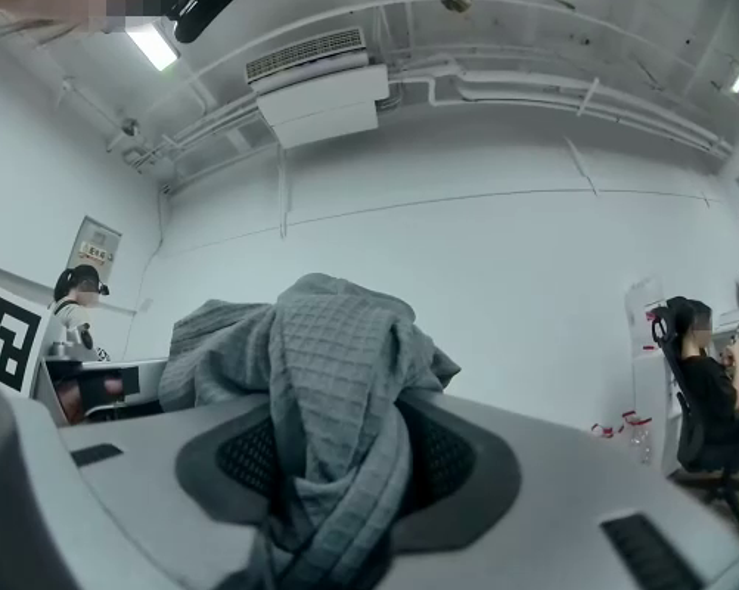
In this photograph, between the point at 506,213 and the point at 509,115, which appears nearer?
the point at 506,213

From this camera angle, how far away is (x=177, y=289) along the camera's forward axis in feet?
5.558

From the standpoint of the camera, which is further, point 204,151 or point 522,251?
point 204,151

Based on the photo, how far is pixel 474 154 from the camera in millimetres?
1614

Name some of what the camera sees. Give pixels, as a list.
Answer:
- cloth [329, 353]

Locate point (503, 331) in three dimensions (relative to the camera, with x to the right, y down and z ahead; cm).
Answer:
(82.6, 23.1, 128.7)

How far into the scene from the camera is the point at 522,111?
5.507 feet

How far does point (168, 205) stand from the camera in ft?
6.529

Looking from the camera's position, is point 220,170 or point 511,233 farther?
point 220,170

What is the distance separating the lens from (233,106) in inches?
52.54

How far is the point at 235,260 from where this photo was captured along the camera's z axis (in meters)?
1.667

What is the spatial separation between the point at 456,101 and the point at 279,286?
6.456 ft

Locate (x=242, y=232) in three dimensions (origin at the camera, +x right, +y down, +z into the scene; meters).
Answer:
(-1.117, -0.545, 1.725)

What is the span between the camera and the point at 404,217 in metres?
1.550

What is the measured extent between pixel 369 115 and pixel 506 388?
7.105 ft

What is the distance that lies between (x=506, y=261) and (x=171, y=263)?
300.2 cm

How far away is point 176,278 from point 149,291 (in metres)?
0.435

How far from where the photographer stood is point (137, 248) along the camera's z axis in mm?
1634
